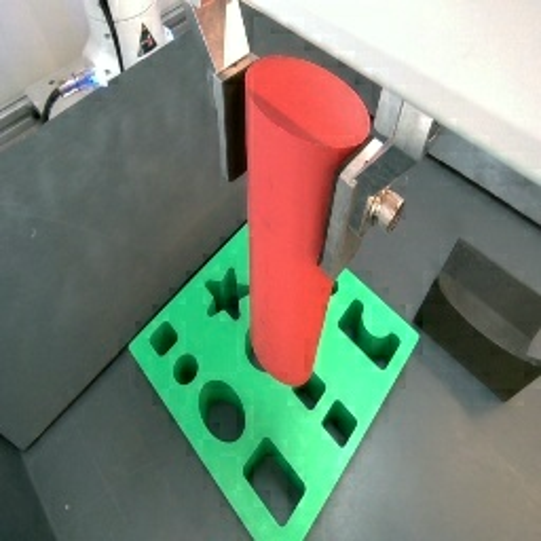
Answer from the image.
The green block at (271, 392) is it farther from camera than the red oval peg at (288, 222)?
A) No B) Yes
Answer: B
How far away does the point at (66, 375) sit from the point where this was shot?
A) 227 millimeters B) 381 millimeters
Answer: B
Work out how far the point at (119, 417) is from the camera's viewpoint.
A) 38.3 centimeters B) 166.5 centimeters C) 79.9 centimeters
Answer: A
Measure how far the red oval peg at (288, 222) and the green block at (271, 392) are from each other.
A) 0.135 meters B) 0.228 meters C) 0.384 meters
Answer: B
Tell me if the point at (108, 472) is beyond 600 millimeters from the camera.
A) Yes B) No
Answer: B
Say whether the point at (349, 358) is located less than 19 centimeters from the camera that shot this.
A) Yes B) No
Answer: B
